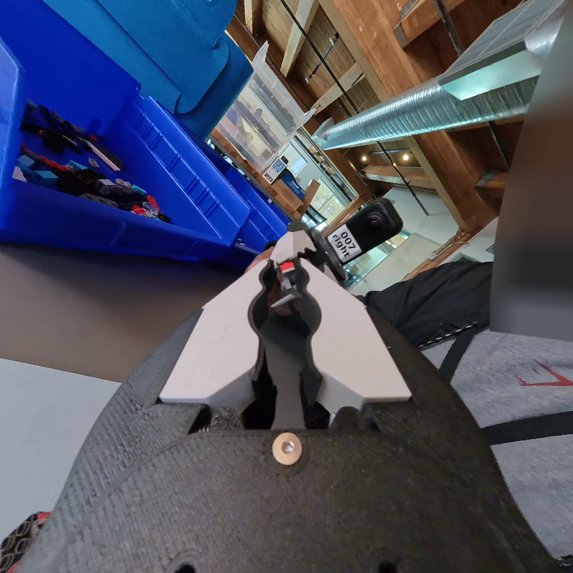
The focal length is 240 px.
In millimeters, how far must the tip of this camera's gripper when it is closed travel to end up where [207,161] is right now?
246

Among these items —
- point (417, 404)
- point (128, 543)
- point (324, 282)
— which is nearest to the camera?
point (128, 543)

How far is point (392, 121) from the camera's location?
2985 mm

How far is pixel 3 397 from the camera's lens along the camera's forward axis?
10.4 cm

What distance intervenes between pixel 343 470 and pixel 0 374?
0.501 feet

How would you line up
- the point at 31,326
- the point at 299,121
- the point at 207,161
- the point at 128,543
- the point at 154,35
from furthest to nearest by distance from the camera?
the point at 299,121 → the point at 154,35 → the point at 207,161 → the point at 31,326 → the point at 128,543

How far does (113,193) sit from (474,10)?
12.524 feet

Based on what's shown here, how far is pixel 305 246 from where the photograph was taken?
0.224 m

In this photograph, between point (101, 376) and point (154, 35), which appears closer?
point (101, 376)

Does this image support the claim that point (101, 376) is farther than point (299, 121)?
No

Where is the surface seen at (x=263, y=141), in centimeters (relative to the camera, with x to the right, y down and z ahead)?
(-14.3, -90.9, 150.2)

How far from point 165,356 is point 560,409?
12.80 inches

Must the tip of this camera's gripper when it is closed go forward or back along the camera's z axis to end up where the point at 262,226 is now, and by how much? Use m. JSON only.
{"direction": "forward", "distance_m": 0.378}

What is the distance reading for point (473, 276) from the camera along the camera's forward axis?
367 mm

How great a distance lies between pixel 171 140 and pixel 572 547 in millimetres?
556

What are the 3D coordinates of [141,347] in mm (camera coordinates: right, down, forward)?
(-104, 44, 173)

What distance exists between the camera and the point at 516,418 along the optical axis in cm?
22.9

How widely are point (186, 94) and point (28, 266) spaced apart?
0.431 metres

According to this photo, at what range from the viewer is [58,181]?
0.220m

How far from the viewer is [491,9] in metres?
2.203

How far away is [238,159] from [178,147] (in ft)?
4.165

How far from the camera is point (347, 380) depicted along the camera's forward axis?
68 mm

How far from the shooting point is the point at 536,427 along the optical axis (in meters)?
0.216

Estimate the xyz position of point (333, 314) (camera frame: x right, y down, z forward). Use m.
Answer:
(0.018, 0.011, 0.092)

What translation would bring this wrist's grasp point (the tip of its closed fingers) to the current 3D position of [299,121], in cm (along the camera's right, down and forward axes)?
(8.3, -101.4, 135.0)

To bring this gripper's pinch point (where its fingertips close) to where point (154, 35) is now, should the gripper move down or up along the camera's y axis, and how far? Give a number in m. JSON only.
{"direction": "up", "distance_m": 0.380}

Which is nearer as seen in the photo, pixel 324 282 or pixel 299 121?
pixel 324 282
